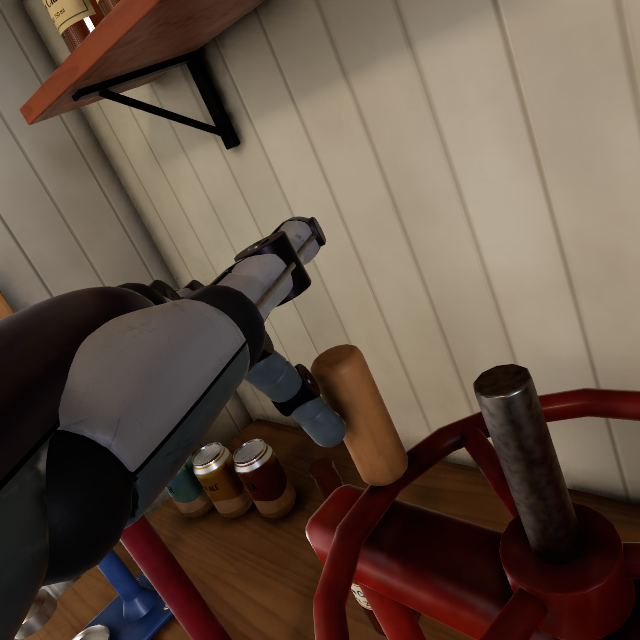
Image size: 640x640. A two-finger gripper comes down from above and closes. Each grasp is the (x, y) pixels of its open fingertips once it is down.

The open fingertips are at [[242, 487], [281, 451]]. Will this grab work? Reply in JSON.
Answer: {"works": true}

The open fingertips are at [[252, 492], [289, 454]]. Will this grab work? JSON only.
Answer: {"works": false, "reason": "slips"}

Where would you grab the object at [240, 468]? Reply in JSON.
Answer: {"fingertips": [[233, 481], [280, 452]]}

